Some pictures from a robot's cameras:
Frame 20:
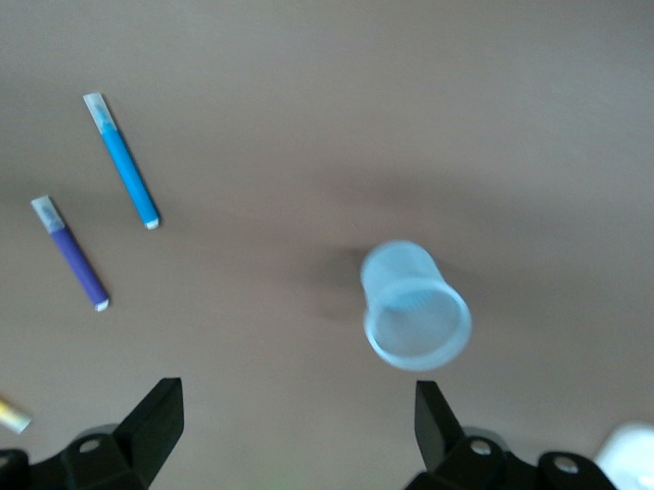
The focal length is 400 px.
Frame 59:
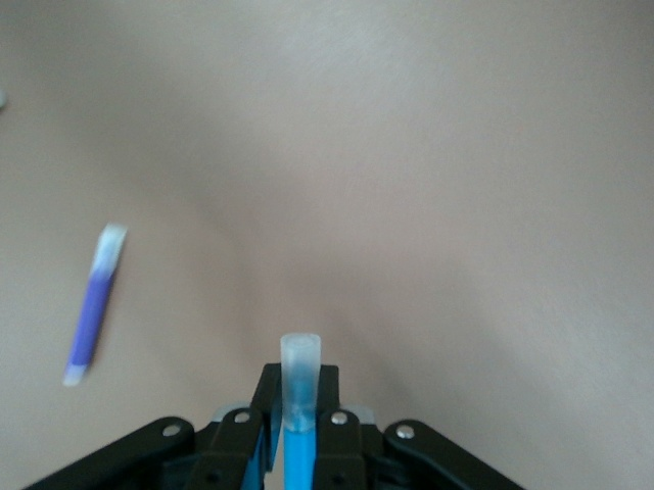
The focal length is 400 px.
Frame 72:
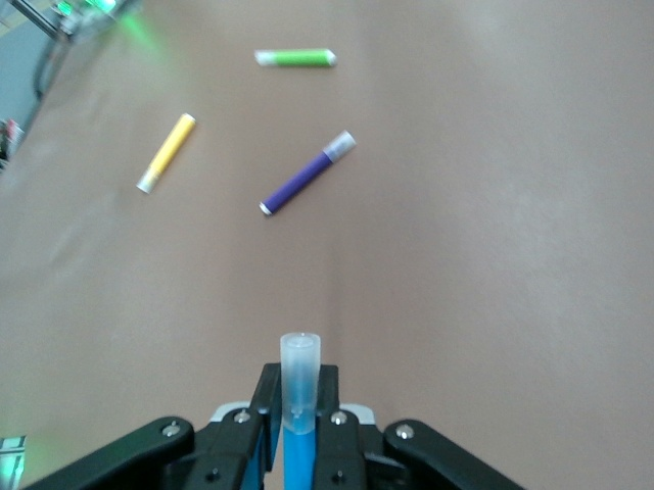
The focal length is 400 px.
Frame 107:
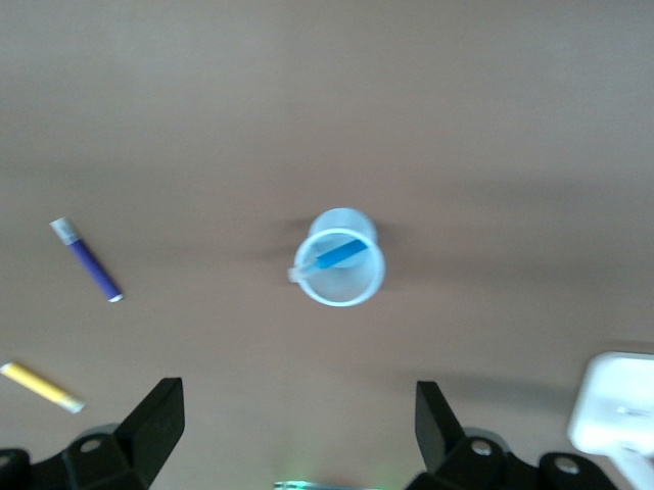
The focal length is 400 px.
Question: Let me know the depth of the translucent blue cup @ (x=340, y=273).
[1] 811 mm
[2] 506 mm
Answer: 2

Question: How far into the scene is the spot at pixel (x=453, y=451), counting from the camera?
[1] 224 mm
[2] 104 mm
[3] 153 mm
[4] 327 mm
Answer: 2

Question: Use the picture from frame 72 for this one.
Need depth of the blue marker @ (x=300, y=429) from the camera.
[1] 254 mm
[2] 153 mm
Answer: 2

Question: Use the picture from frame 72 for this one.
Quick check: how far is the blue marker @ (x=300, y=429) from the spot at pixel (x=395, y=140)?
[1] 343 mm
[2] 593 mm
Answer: 1

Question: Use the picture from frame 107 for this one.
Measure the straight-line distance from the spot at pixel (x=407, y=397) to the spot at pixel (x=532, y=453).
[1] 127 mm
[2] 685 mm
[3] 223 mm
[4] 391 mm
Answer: 3

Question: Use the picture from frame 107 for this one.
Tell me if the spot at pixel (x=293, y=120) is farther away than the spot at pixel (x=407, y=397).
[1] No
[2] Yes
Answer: 1

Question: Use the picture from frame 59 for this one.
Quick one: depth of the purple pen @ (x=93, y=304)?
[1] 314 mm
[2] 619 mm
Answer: 1

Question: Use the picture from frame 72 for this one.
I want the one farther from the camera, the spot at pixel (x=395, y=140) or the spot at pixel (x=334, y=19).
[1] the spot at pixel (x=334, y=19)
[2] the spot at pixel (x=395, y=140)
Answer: 1

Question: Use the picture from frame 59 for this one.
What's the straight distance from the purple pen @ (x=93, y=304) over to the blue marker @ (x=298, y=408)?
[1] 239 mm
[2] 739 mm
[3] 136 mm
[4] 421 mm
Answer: 1

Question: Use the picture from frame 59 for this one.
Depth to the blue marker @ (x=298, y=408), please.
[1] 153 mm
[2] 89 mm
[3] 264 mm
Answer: 1

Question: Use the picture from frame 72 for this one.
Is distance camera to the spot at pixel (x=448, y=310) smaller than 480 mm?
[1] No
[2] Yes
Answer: 2

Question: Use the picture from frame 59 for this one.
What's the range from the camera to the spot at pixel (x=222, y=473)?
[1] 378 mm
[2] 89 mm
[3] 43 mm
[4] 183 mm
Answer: 2

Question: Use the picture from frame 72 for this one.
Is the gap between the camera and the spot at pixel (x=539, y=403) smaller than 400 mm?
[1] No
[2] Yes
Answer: 2

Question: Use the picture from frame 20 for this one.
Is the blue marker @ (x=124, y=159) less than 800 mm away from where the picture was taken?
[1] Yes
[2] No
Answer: 1

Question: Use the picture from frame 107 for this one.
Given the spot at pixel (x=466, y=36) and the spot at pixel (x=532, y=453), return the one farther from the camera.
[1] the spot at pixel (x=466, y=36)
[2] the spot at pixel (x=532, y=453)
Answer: 2

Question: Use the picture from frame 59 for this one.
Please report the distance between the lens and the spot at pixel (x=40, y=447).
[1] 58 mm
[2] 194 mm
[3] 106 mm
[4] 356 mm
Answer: 4

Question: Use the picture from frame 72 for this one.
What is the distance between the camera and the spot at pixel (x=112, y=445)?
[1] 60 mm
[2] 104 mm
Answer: 2

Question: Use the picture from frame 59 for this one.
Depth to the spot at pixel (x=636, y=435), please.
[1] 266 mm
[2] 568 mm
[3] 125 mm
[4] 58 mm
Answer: 1

